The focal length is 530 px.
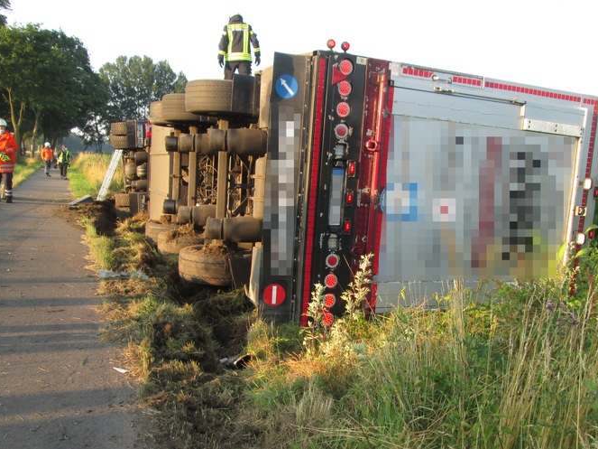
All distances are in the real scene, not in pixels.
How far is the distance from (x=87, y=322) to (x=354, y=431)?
3.07 metres

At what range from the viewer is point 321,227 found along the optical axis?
4683mm

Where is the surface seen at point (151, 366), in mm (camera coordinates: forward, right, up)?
(3993, -1112, -1064)

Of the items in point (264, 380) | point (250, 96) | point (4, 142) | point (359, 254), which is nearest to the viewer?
point (264, 380)

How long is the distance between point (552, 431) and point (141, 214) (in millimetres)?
11315

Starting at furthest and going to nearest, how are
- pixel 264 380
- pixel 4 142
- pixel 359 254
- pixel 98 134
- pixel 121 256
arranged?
pixel 98 134, pixel 4 142, pixel 121 256, pixel 359 254, pixel 264 380

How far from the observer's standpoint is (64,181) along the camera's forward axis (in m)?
24.3

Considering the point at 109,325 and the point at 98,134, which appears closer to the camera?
the point at 109,325

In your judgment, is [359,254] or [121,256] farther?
[121,256]

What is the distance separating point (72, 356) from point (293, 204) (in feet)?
7.11

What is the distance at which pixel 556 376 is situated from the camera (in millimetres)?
2913

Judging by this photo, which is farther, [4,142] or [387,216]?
[4,142]

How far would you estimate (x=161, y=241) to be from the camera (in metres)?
8.15

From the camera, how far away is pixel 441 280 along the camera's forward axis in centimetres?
512

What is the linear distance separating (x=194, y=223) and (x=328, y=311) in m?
3.51

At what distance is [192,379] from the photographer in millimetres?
3911

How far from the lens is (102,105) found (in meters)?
52.3

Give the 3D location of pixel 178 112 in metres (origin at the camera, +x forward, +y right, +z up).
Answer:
(8.28, -1.88, 1.74)

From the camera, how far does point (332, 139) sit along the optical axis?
4.60 metres

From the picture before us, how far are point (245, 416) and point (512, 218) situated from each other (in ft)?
10.9

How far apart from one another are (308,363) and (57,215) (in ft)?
30.8

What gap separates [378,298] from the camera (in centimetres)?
489

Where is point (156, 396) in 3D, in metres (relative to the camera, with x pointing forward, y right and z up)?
(3.54, -0.95, -1.14)
